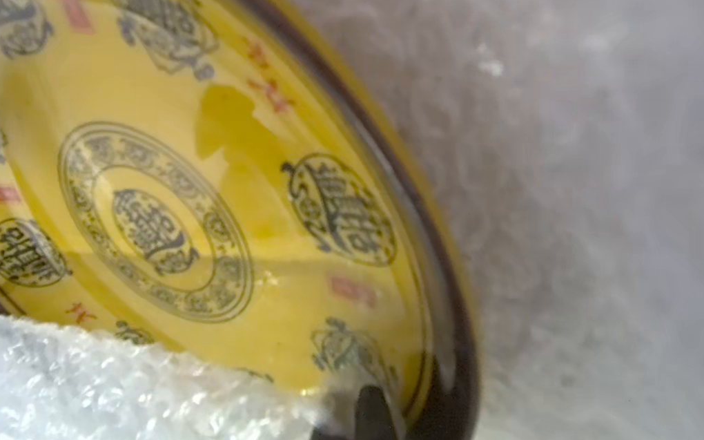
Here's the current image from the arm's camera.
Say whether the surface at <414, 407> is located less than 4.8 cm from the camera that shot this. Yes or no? no
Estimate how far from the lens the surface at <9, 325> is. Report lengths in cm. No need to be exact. about 14 cm
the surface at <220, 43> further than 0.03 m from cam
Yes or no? yes
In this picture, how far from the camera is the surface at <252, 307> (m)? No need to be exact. about 0.11 m
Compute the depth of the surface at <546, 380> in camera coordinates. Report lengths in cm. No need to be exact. about 9 cm
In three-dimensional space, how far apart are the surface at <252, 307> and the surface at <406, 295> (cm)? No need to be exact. about 4 cm
